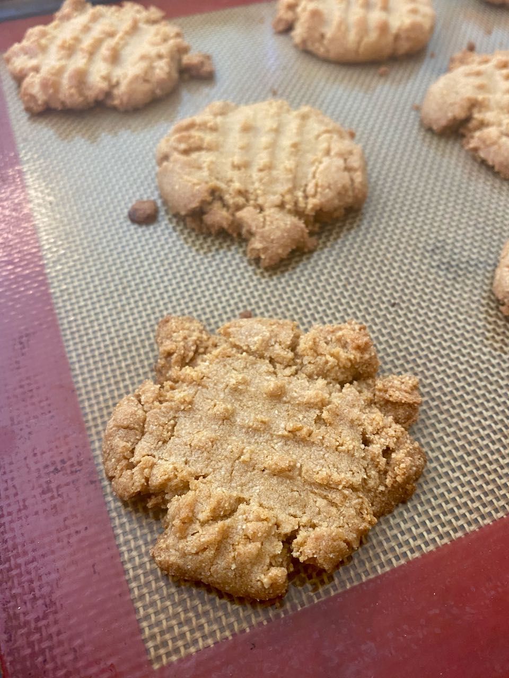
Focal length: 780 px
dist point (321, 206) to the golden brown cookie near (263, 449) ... 7.5 centimetres
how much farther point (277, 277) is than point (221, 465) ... 3.9 centimetres
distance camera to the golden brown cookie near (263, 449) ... 17.5 centimetres
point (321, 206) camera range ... 21.4 centimetres
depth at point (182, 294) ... 21.0 centimetres
